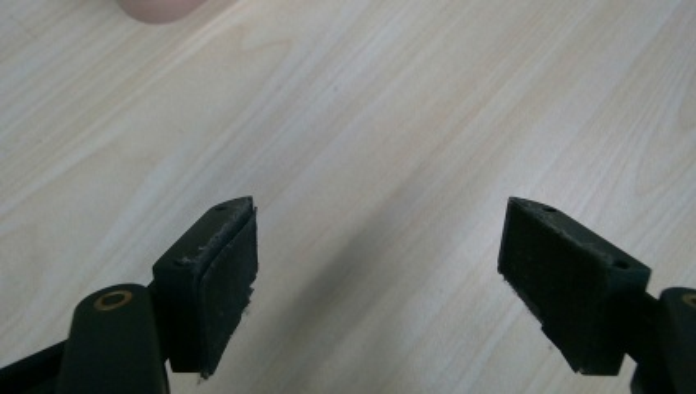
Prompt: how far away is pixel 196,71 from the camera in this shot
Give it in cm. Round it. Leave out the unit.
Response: 16

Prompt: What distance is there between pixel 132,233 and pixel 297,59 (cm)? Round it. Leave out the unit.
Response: 10

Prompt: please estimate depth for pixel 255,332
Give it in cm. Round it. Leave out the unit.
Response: 14

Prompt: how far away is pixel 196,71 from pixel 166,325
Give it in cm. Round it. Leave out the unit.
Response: 13

